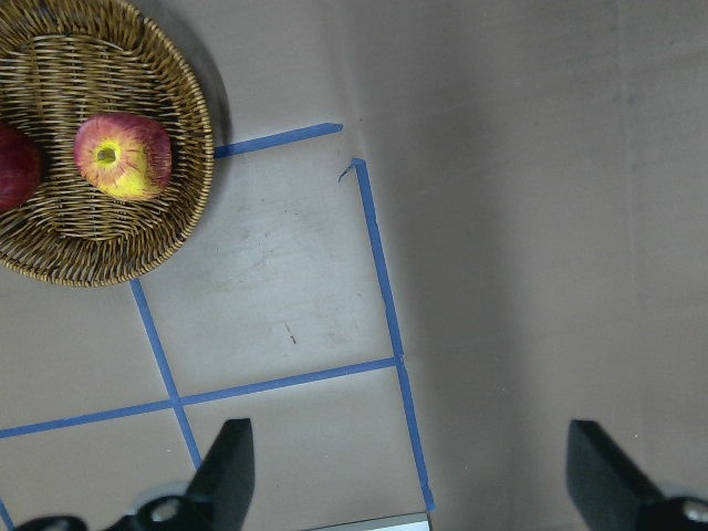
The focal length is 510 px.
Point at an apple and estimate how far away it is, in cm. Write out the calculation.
Position in the image: (122, 148)
Opposite edges: (122, 113), (122, 199)
Size in the image = 199 - 113 = 86 px
Physical size ≈ 7.0 cm
Depth = focal length * physical size / size in the image = 510 * 7.0 / 86 = 41.5 cm
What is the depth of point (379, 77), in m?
0.452
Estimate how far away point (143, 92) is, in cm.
45.7
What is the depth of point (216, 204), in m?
0.486
